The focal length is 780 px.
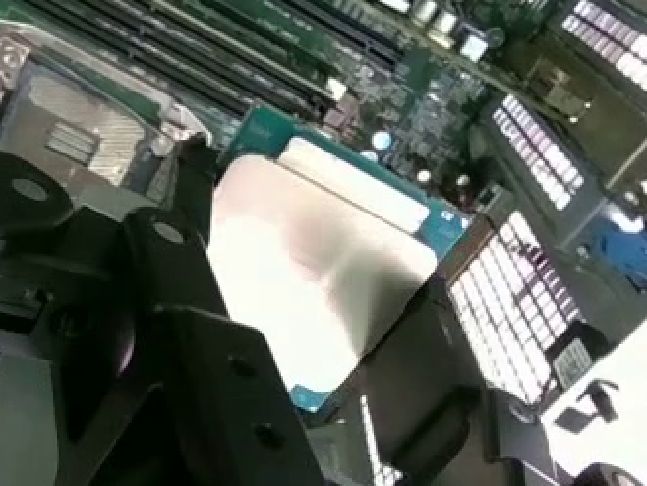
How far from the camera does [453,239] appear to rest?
0.519ft

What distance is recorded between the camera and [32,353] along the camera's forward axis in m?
0.105

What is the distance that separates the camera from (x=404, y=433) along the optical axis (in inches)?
5.28

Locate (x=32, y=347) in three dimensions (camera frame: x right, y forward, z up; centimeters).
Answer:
(-4.1, 10.5, -1.5)

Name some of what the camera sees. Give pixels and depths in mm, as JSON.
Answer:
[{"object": "chip", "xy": [329, 241], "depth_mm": 151}]

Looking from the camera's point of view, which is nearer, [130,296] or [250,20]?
[130,296]

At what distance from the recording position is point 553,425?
0.733 ft

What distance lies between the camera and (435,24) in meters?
0.258

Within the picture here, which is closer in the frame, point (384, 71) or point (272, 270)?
point (272, 270)

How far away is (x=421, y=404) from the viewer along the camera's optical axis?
135 millimetres

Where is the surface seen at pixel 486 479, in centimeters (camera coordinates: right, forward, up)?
(2.2, 10.9, -3.3)

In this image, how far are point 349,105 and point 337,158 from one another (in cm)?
17.3

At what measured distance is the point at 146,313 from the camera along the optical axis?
3.79 inches

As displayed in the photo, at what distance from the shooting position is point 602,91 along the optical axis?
10.37 inches

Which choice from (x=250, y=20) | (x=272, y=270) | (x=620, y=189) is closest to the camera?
(x=272, y=270)

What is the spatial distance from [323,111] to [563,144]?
0.093m

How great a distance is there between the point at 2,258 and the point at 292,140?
0.070 metres

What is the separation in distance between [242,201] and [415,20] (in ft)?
0.435
